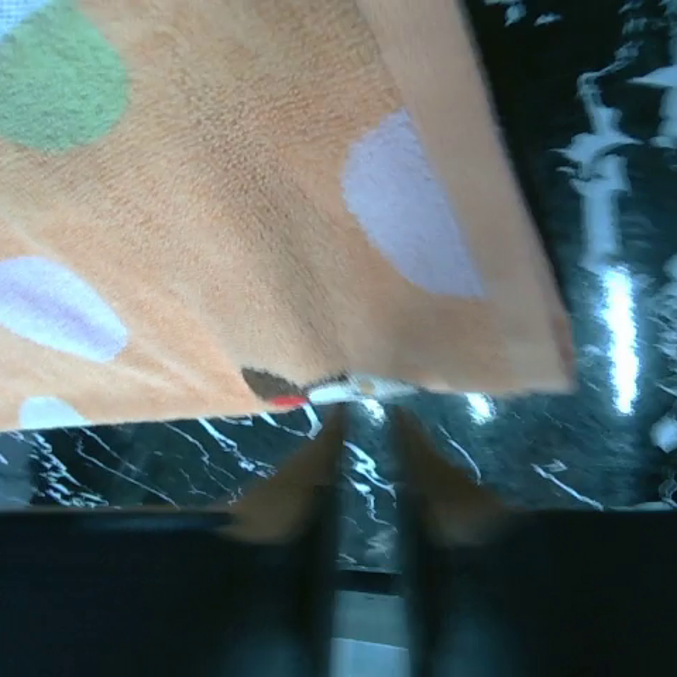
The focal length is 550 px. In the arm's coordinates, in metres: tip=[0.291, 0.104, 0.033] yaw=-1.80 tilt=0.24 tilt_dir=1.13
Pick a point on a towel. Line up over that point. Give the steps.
Towel: at (196, 208)
Going straight down, the gripper lands at: (381, 368)
Error right in the image ≈ -0.045 m
Error up in the image ≈ 0.049 m
Image right, in the arm's axes = (cos(yaw), sin(yaw)) = (cos(-1.80), sin(-1.80)) = (-0.227, -0.974)
Image up, in the arm's axes = (-sin(yaw), cos(yaw)) = (0.974, -0.227)
Move = error right · image right + error up · image up = -0.045 · (-0.227, -0.974) + 0.049 · (0.974, -0.227) = (0.058, 0.033) m
Goal = tip + move = (0.291, 0.104) + (0.058, 0.033) = (0.349, 0.137) m
Distance to move = √(0.058² + 0.033²) = 0.067 m
Lined up already (within 0.02 m)? 0.067 ≥ 0.02, so no
